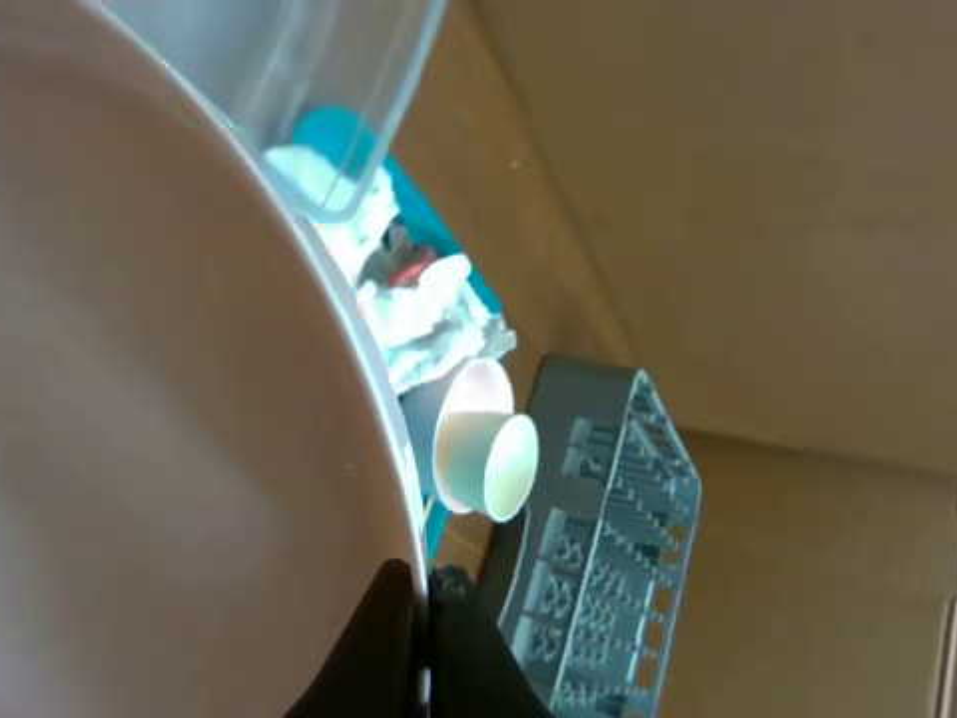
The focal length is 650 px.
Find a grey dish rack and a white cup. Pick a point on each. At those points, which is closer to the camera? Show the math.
Grey dish rack: pixel (587, 567), depth ≈ 60.8 cm
White cup: pixel (489, 441), depth ≈ 44.0 cm
Comparison: 44.0 < 60.8
Closer: white cup
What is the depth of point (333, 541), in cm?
11.5
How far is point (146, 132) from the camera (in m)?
0.104
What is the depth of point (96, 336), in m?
0.113
